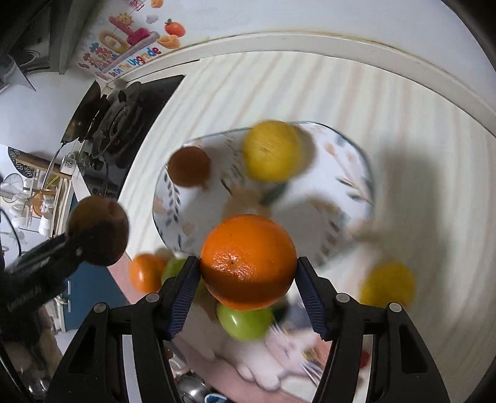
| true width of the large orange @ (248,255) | 5.6 cm. |
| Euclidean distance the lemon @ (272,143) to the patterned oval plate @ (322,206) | 8.2 cm. |
